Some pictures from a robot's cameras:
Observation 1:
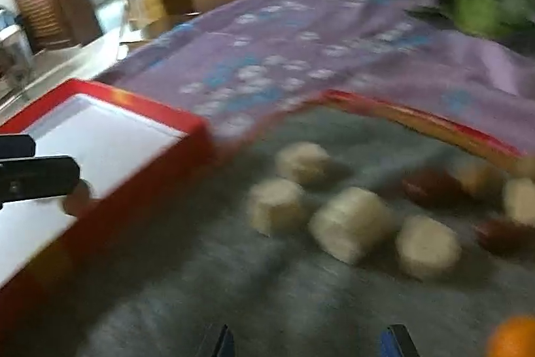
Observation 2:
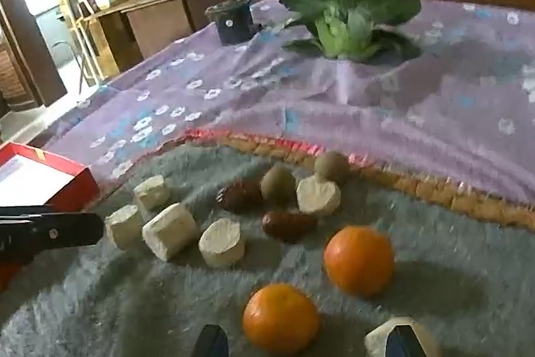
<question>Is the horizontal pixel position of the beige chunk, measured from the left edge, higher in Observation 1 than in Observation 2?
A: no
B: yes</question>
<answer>B</answer>
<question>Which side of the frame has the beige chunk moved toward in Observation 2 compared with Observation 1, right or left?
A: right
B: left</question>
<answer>B</answer>
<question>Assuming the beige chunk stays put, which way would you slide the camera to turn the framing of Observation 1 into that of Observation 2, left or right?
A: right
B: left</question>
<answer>A</answer>
